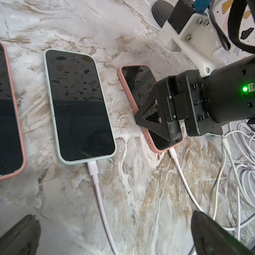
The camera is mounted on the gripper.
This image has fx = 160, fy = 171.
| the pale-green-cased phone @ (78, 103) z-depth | 19.7 cm |
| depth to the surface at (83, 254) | 14.9 cm |
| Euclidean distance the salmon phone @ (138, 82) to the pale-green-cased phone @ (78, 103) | 11.7 cm |
